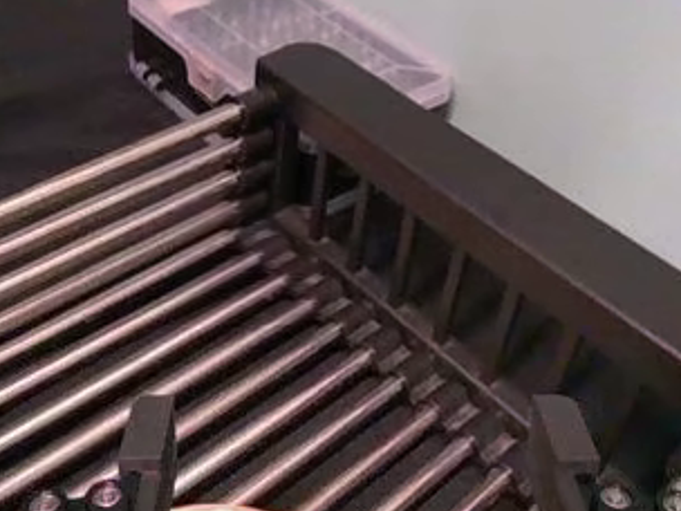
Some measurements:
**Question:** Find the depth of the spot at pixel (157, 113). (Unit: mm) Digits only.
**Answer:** 450

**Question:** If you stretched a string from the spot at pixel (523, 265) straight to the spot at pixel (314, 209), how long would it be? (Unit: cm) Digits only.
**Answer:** 10.5

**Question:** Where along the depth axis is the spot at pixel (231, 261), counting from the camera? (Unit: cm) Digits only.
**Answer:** 35.6

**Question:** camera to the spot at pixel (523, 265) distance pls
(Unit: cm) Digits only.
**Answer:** 27.1

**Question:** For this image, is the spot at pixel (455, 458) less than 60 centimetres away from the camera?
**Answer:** yes

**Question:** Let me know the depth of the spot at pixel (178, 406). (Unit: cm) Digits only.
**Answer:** 31.3

